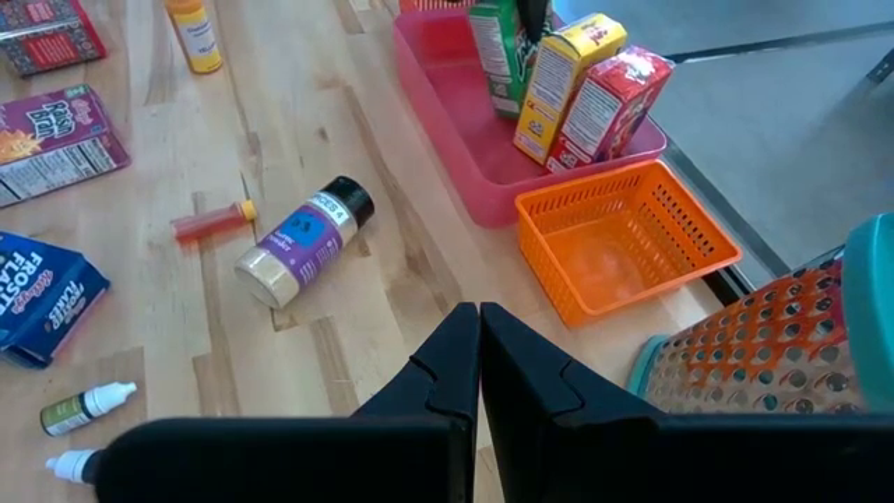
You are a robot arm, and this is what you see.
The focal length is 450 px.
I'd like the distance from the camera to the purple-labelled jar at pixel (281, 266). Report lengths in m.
0.318
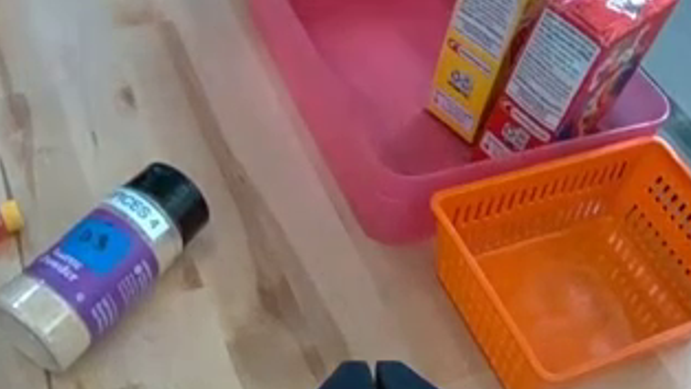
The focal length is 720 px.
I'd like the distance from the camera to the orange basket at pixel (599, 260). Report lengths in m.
0.422
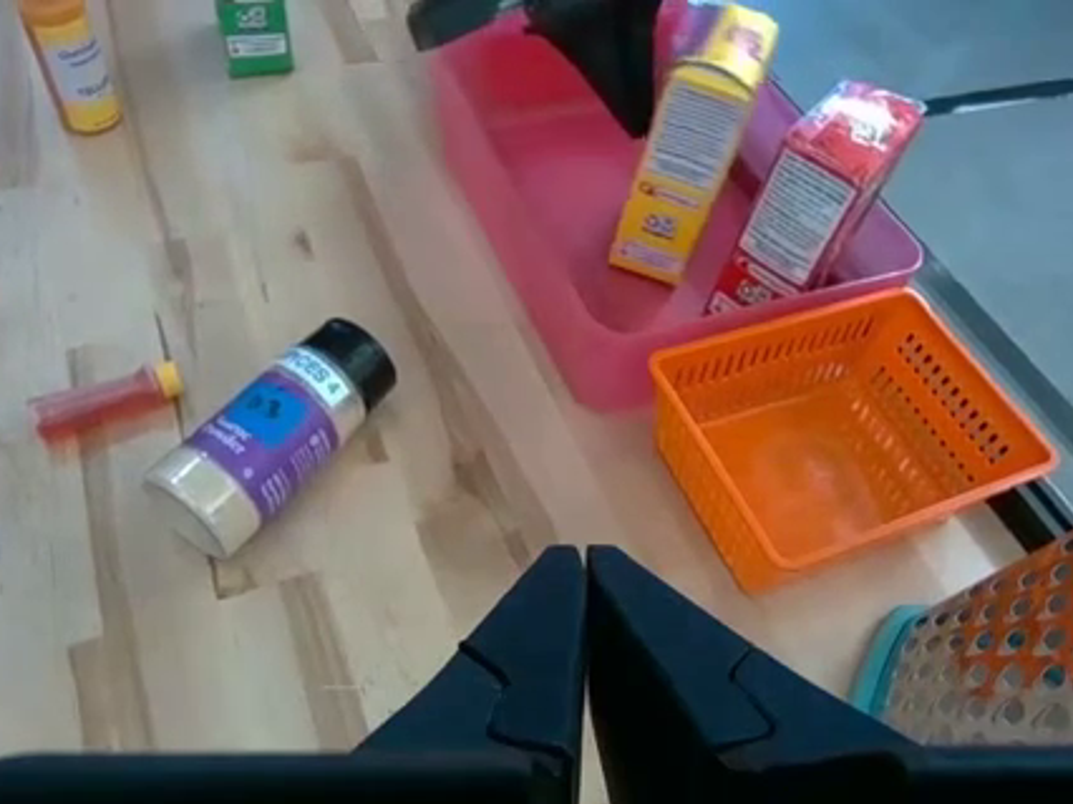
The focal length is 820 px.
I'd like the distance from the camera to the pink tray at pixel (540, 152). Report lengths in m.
0.526
